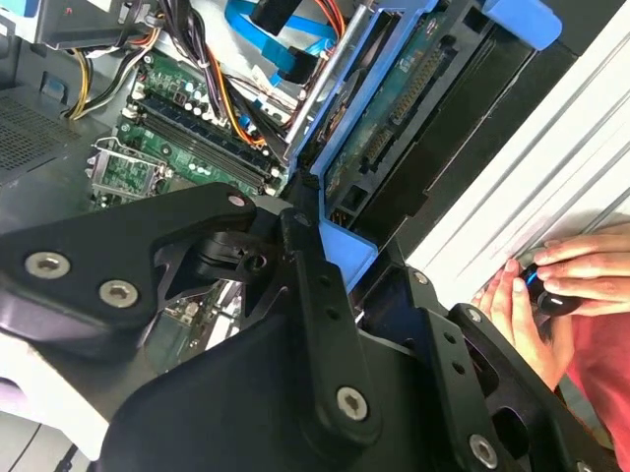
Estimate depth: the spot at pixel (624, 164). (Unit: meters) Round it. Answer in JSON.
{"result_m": 0.39}
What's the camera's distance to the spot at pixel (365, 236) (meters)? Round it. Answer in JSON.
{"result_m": 0.13}
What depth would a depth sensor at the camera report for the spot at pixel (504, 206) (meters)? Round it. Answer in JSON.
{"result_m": 0.42}
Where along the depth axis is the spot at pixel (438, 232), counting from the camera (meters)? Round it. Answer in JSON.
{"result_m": 0.44}
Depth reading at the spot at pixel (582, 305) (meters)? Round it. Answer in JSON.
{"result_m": 0.41}
